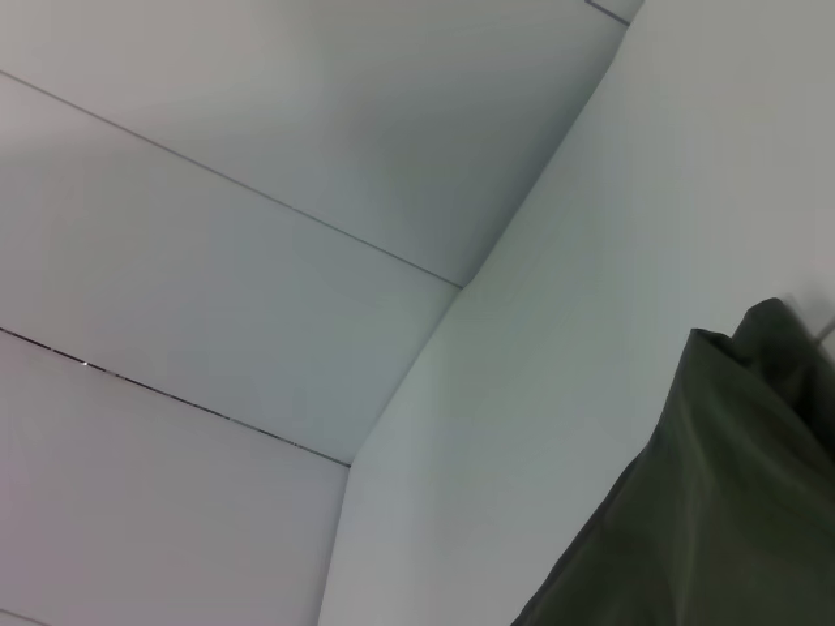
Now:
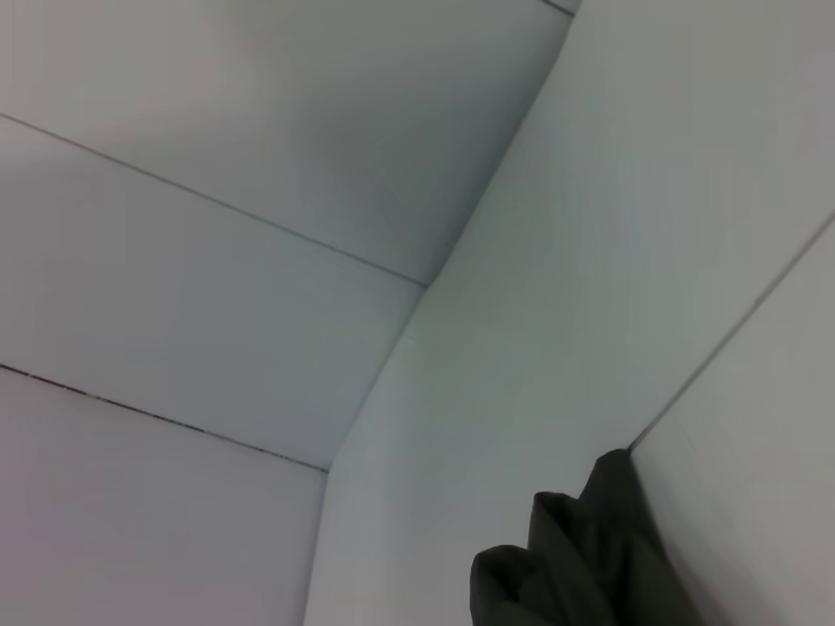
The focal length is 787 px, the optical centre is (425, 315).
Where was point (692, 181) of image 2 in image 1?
[756, 204]
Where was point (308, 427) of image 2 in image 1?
[332, 420]
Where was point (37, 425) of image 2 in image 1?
[65, 403]
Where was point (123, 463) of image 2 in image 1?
[147, 446]
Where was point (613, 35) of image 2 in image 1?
[672, 45]
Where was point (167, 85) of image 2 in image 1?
[214, 72]
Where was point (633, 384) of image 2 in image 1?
hidden
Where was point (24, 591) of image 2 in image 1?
[44, 568]
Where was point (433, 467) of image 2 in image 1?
[461, 473]
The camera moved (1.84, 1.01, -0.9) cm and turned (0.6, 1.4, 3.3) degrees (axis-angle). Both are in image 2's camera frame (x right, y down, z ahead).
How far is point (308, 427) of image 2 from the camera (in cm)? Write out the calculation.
Match in image 1: (332, 420)
Lens distortion: small
Corrected for the turn = (332, 420) rotated by (-0.6, -1.4, -3.3) degrees = (319, 434)
Shift in x = 319 - 308 = 11 px
Pixels from centre = 319 - 425 = -106 px
Depth = (focal length * move right - pixels from centre * move ahead) / shift = (787 * 1.84 - (-106) * (-0.9)) / 11 = (1448.08 - 95.4) / 11 = 1352.68 / 11 = 123.0 cm
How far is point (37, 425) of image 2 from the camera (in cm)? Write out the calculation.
Match in image 1: (65, 403)
Lens distortion: small
Corrected for the turn = (65, 403) rotated by (-0.6, -1.4, -3.3) degrees = (47, 434)
Shift in x = 47 - 37 = 10 px
Pixels from centre = 47 - 425 = -378 px
Depth = (focal length * move right - pixels from centre * move ahead) / shift = (787 * 1.84 - (-378) * (-0.9)) / 10 = (1448.08 - 340.2) / 10 = 1107.88 / 10 = 110.8 cm
